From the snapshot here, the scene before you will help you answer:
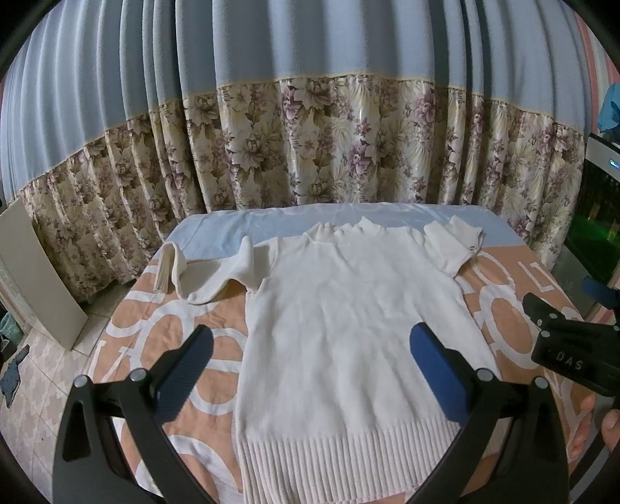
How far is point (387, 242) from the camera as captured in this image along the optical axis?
1.701 feet

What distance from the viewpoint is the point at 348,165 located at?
80.1 centimetres

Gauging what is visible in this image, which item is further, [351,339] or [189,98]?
[189,98]

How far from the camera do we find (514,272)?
1.316ft

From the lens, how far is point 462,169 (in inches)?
28.90

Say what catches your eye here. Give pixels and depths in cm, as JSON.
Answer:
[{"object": "flowered curtain", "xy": [329, 147], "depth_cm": 82.3}]

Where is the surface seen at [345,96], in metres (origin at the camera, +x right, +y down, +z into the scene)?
(0.116, -0.521, 0.657)

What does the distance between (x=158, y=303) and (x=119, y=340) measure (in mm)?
117

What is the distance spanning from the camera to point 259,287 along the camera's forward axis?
42.1cm

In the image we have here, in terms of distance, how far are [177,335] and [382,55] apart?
0.93m

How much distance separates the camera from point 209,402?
0.825ft

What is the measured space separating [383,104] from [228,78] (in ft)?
1.73

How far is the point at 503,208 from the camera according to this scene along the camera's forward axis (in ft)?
2.50

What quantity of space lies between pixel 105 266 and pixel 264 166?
1.31 metres

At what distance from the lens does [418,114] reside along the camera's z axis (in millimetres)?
624

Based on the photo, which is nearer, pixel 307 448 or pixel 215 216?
pixel 307 448

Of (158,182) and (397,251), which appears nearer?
(397,251)

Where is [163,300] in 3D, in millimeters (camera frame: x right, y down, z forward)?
(-297, 92, 410)
